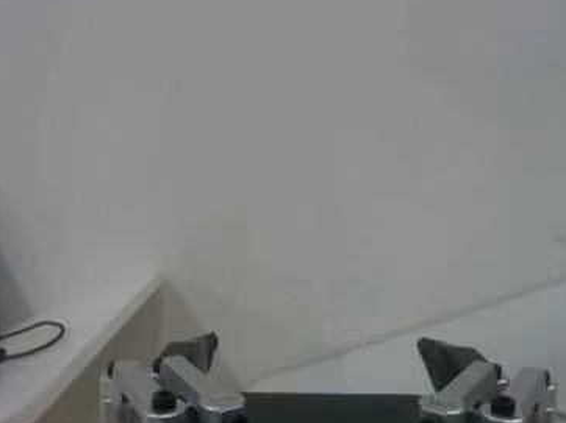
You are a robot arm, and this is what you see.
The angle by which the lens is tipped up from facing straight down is 79°.
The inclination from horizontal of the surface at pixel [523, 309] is 0°.
